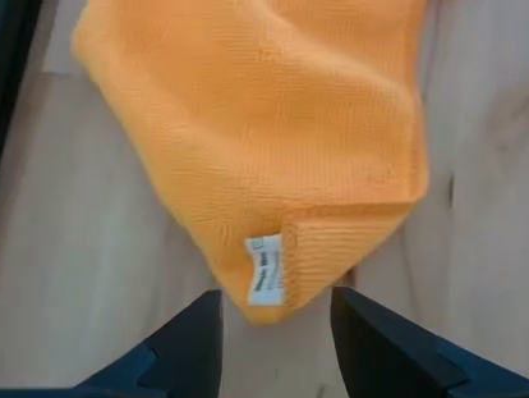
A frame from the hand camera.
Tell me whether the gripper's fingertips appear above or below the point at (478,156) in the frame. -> Below.
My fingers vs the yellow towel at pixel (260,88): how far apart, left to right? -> 0.002 m left.
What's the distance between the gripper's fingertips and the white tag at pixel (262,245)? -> 0.035 m.
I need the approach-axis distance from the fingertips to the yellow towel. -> 0.064 m.
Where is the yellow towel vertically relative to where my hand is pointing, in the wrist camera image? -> 0.054 m up.
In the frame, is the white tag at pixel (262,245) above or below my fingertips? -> Above.
